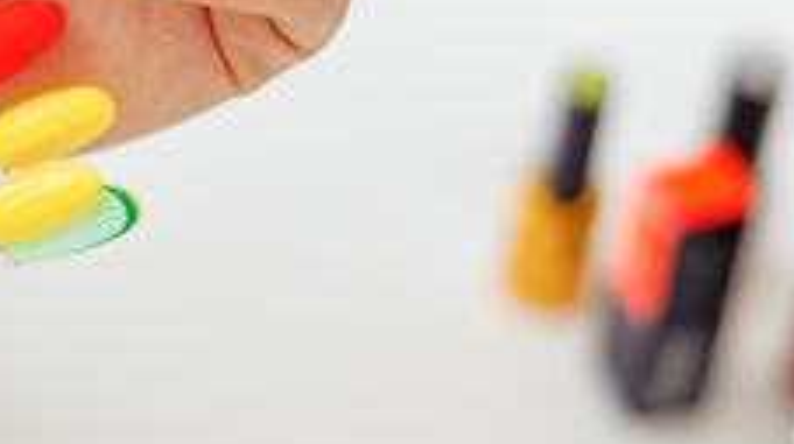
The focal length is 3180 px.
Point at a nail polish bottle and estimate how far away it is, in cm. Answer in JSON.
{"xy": [683, 256], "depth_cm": 79.6}
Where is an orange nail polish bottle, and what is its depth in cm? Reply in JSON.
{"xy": [561, 208], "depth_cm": 83.3}
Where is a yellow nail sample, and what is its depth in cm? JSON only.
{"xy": [47, 127], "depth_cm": 64.1}
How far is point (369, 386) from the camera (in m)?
0.824
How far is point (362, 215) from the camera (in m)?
0.864
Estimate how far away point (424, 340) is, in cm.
83.5
